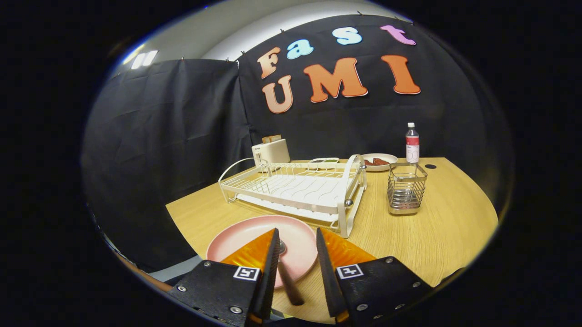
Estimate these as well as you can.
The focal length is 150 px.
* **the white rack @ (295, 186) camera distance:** 490 millimetres
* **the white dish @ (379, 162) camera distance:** 554 millimetres
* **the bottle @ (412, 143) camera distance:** 437 millimetres
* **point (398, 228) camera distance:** 196 millimetres
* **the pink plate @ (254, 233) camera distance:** 258 millimetres
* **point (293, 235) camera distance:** 234 millimetres
